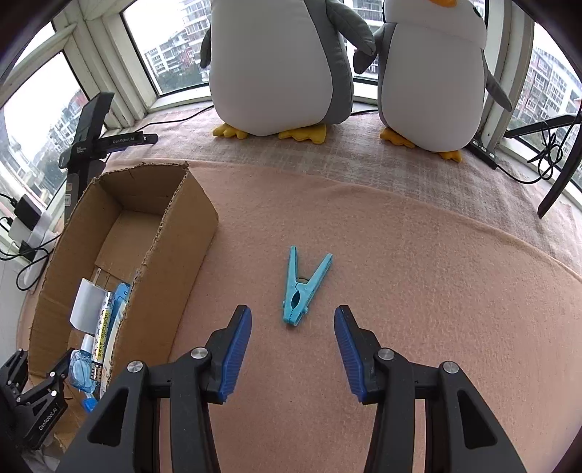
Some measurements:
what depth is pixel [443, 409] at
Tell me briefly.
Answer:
The camera is 5 centimeters from pixel [443, 409].
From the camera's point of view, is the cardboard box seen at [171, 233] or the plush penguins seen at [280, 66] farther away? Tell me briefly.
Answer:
The plush penguins, I'd say.
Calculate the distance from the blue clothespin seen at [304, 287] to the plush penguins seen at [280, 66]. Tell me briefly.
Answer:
Roughly 20 centimeters.
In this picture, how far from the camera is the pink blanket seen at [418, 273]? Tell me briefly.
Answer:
Its depth is about 15 centimeters.
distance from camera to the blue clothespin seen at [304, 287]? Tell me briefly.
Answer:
Around 14 centimeters.
